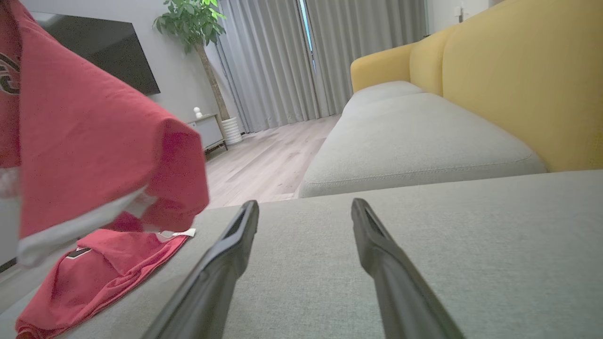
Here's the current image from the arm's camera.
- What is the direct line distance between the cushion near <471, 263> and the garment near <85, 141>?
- 340 mm
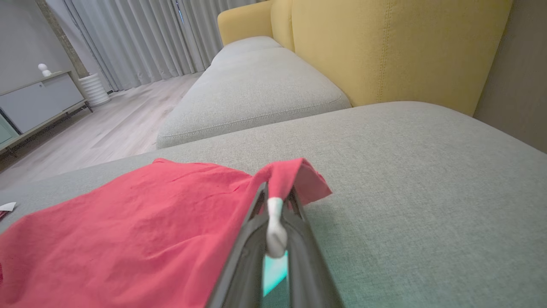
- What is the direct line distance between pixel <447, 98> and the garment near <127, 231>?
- 673 mm
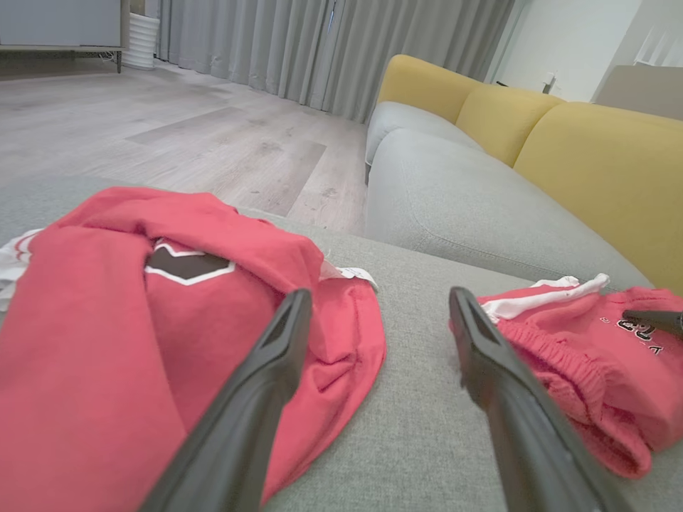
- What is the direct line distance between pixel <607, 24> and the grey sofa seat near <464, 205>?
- 1708 mm
